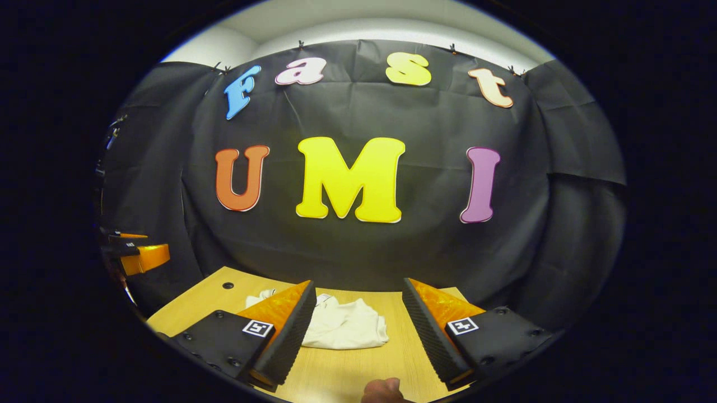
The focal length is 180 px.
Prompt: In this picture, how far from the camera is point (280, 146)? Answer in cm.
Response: Roughly 62.2 centimetres.

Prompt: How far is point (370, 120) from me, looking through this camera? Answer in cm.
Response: Roughly 60.8 centimetres.

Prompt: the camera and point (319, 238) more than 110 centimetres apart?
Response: No.

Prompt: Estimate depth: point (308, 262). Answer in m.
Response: Roughly 0.645 metres.

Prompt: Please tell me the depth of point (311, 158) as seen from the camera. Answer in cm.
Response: Roughly 60.7 centimetres.

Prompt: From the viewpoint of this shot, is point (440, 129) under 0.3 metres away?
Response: No.

